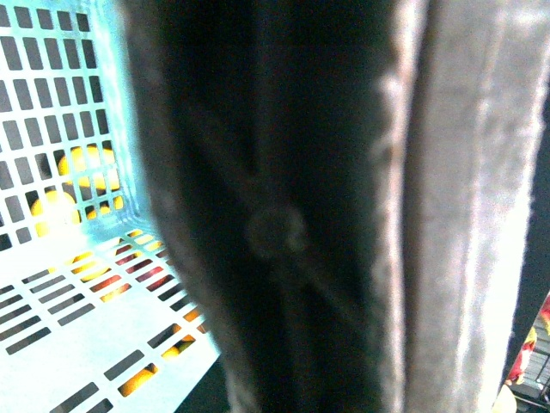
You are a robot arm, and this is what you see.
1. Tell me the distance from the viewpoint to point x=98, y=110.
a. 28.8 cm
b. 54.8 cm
a
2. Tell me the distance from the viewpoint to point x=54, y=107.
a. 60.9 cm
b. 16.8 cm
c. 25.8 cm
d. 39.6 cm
c
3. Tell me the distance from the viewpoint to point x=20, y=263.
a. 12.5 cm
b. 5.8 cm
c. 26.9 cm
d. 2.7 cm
c
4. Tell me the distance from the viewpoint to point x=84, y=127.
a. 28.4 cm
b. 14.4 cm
a
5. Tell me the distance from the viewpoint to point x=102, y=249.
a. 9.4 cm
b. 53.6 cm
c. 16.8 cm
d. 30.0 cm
d
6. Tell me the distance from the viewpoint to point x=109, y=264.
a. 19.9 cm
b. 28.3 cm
b
